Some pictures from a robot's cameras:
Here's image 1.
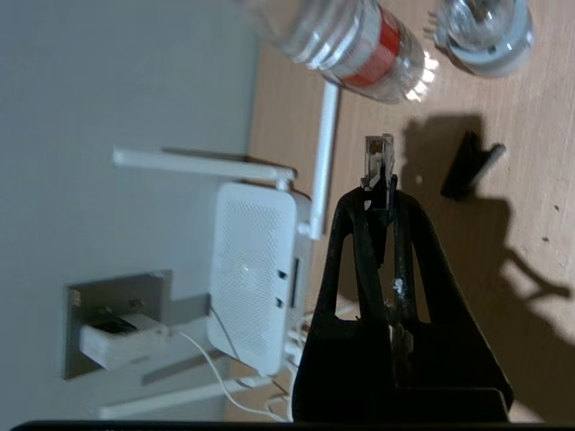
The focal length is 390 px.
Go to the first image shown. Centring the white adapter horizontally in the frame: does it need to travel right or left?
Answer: right
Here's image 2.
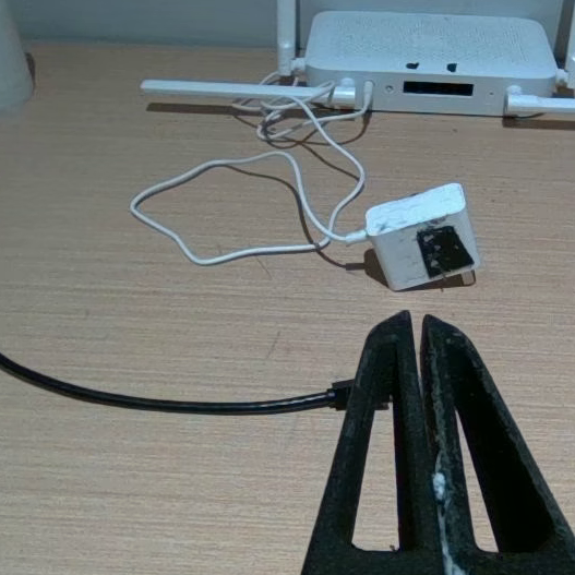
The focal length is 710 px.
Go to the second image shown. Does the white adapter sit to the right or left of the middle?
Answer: right
